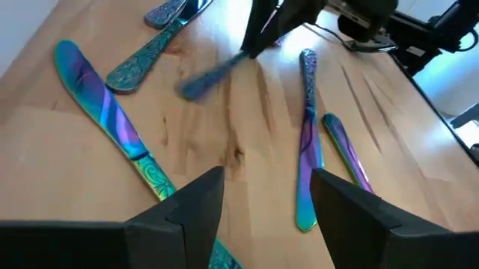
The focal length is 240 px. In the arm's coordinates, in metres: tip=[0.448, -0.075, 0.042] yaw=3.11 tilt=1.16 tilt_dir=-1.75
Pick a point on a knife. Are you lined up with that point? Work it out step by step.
Knife: pixel (112, 122)
Going straight down, the gripper lands at: (239, 215)
Offset right in the picture ~ -0.080 m
Offset up in the picture ~ 0.041 m
Picture right, in the arm's axes = (cos(yaw), sin(yaw)) = (cos(3.11), sin(3.11)) = (-1.000, 0.032)
Picture up, in the arm's axes = (-sin(yaw), cos(yaw)) = (-0.032, -1.000)
Move = offset right * picture right + offset up * picture up = -0.080 * (-1.000, 0.032) + 0.041 * (-0.032, -1.000) = (0.079, -0.044) m
Target = tip + move = (0.448, -0.075) + (0.079, -0.044) = (0.527, -0.119) m
Length of the move = sqrt(0.079**2 + (-0.044)**2) = 0.090 m
Lined up (within 0.02 m)? 0.090 >= 0.02, so no
